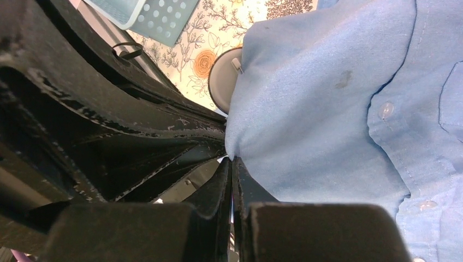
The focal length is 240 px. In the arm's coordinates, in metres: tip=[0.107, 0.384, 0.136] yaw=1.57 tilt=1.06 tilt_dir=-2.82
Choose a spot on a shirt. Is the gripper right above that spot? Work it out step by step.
Shirt: pixel (344, 133)
Where the gripper would land: (232, 162)
Gap right in the image ≈ 0.060 m
Gap up in the image ≈ 0.021 m
Image right, in the arm's axes = (cos(yaw), sin(yaw)) = (cos(1.57), sin(1.57)) = (0.001, 1.000)
Image up, in the arm's axes = (-sin(yaw), cos(yaw)) = (-1.000, 0.001)
Move = gap right * image right + gap up * image up = 0.060 * (0.001, 1.000) + 0.021 * (-1.000, 0.001) = (-0.021, 0.060) m
New position = tip + move = (0.107, 0.384) + (-0.021, 0.060) = (0.086, 0.444) m
Length of the move = sqrt((-0.021)^2 + 0.060^2) = 0.064 m
Lined up (within 0.02 m)? 0.064 >= 0.02, so no
